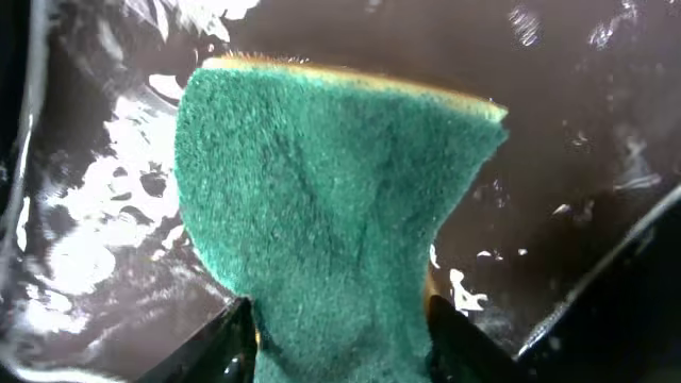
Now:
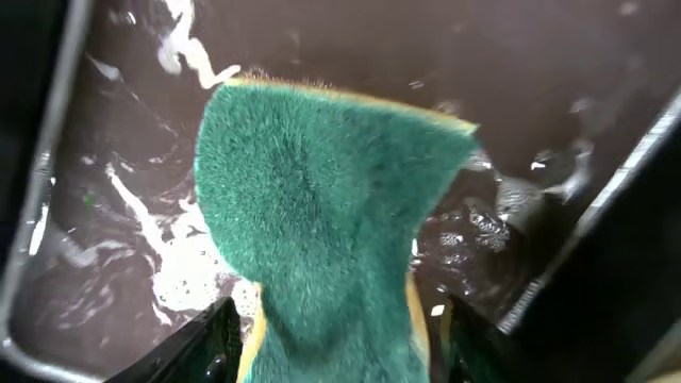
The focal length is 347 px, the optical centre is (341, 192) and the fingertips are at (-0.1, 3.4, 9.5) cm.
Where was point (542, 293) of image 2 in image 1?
[569, 312]
